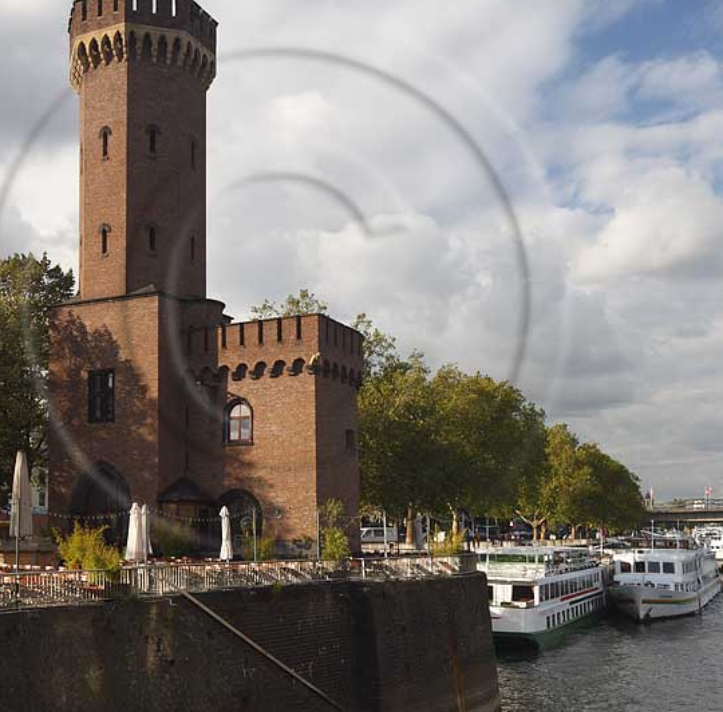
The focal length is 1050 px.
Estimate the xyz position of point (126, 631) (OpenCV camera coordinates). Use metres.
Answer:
(-5.83, 6.80, 25.73)

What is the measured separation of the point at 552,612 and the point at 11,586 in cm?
5114

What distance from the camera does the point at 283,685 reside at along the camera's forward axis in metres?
31.0

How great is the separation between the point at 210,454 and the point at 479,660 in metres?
16.1

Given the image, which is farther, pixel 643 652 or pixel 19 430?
pixel 643 652

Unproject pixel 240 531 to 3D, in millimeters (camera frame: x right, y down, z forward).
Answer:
(-5736, 8241, 49072)

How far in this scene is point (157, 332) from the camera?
163 ft

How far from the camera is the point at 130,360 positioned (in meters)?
49.9

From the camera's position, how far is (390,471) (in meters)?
71.5

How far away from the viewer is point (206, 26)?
182 ft

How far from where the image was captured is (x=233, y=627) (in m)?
29.4

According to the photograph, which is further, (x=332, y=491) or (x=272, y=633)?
(x=332, y=491)

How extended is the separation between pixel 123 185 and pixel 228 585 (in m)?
27.6

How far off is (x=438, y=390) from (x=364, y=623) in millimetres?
44633

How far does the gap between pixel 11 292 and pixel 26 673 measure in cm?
3713

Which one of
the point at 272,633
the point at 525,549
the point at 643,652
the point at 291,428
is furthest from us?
the point at 525,549

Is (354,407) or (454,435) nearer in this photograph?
(354,407)

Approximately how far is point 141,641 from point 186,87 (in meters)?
35.3

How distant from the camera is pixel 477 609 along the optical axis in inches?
1719

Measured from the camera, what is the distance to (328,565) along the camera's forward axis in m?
34.7

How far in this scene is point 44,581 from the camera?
82.2 ft

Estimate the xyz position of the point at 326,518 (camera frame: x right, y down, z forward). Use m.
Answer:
(-1.69, 7.42, 48.19)

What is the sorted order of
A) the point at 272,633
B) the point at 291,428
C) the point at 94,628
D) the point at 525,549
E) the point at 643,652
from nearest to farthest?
the point at 94,628 → the point at 272,633 → the point at 291,428 → the point at 643,652 → the point at 525,549
